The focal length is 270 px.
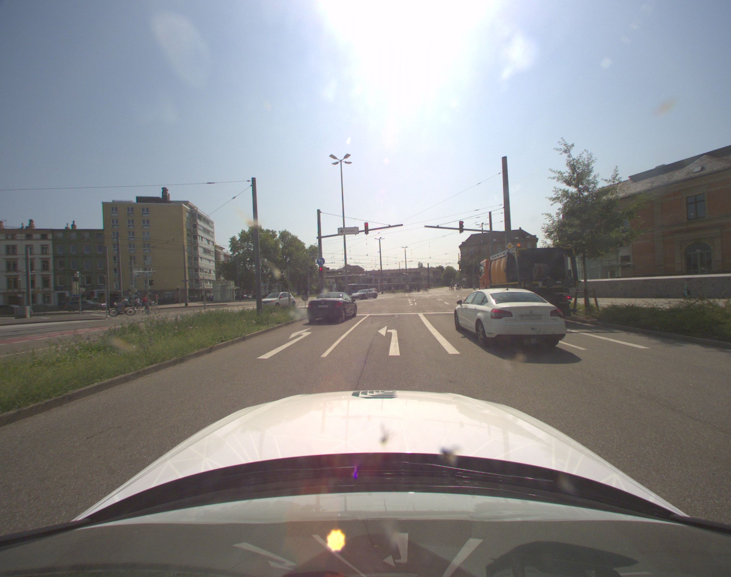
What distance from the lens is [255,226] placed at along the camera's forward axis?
1365cm

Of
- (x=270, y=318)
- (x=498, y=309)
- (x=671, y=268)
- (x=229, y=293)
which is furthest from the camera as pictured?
(x=229, y=293)

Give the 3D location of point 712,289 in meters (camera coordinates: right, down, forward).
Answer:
(19.25, 0.13, 15.40)

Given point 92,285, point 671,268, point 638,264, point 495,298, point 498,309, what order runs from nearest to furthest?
1. point 498,309
2. point 495,298
3. point 671,268
4. point 638,264
5. point 92,285

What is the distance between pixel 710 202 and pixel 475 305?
36558mm

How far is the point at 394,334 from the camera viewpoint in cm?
893

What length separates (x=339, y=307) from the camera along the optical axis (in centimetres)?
1247

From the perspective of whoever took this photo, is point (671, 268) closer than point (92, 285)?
Yes

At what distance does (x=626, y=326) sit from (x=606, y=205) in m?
5.29

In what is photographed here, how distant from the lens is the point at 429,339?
7.87 m

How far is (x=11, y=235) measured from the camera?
56583 mm

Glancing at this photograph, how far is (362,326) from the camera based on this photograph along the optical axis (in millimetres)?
10958

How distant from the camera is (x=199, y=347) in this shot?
6683 mm

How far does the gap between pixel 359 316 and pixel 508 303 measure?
957 centimetres

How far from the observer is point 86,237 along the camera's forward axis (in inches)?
2345

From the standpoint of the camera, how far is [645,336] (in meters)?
7.66

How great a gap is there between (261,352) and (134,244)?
74617 mm

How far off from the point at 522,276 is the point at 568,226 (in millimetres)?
3261

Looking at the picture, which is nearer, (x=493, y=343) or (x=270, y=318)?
(x=493, y=343)

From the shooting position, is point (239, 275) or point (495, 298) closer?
point (495, 298)

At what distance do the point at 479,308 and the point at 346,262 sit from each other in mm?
20800

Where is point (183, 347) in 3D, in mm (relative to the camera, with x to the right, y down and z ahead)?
(-4232, 1351, 6194)

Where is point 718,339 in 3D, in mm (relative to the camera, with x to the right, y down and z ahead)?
(8392, 1265, 6596)
